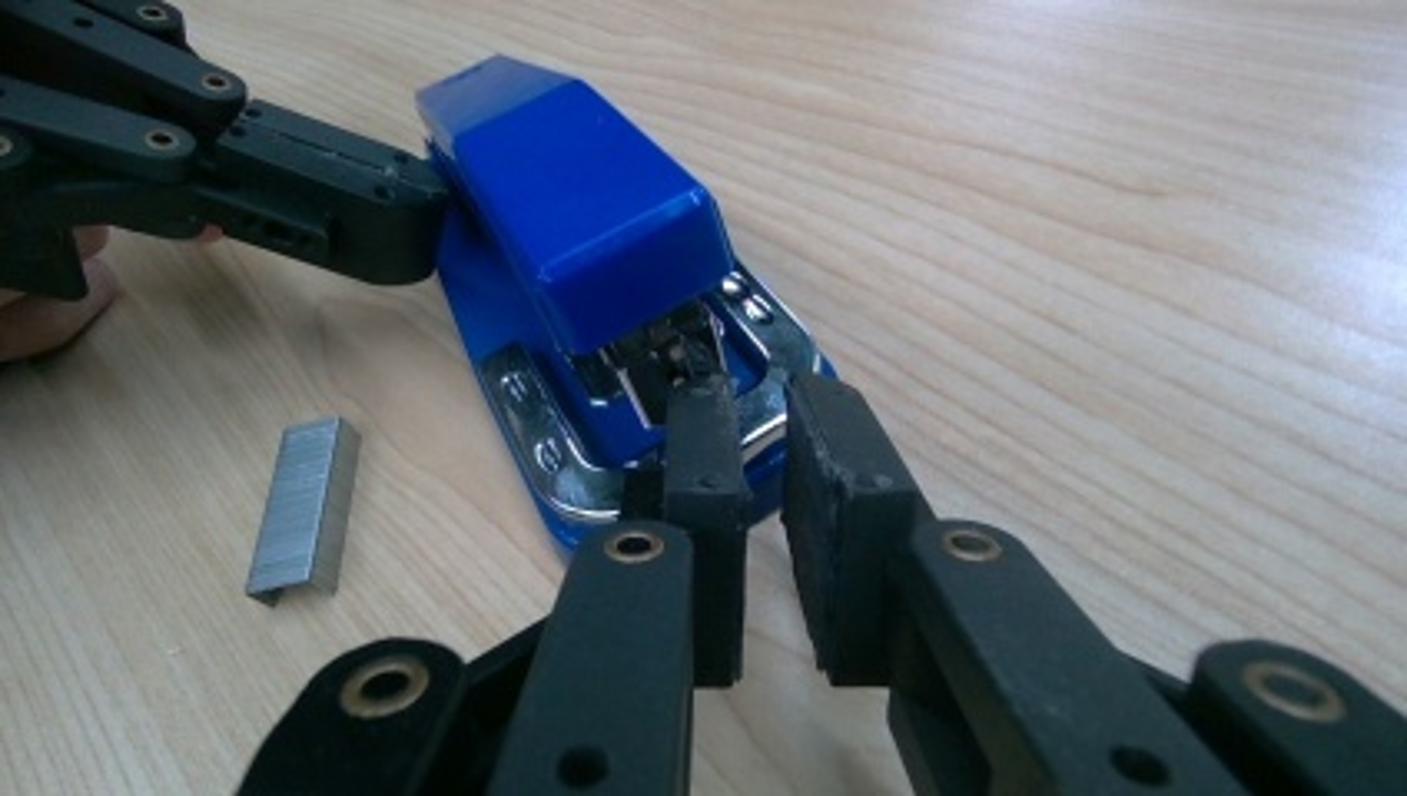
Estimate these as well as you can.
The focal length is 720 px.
The grey staple strip is fixed in place; which horizontal direction should the stapler be shifted to reach it? left
From the grey staple strip, which vertical direction in the image leads to the stapler? Say up or down. up
Is the grey staple strip narrow enough for the fingers, given they open to 30 mm? (yes/no) Yes
What depth direction, closer to the camera or farther from it, takes the grey staple strip to the stapler? closer
